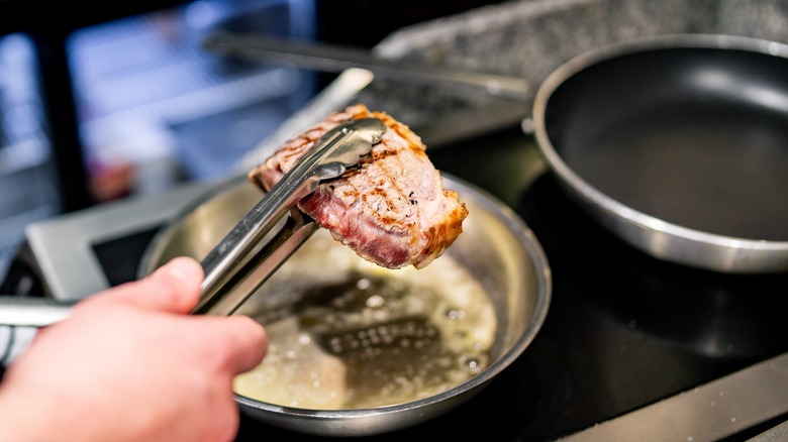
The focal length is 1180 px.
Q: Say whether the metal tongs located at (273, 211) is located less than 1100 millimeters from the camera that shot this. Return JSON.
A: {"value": true}
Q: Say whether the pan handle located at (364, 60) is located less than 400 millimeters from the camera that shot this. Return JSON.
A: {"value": false}
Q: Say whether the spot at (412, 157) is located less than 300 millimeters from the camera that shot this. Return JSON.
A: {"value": false}
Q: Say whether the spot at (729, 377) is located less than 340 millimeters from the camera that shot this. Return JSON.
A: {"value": false}
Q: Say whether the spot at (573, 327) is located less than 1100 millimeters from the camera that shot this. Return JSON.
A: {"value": true}
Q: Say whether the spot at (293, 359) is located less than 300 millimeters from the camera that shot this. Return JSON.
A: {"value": false}
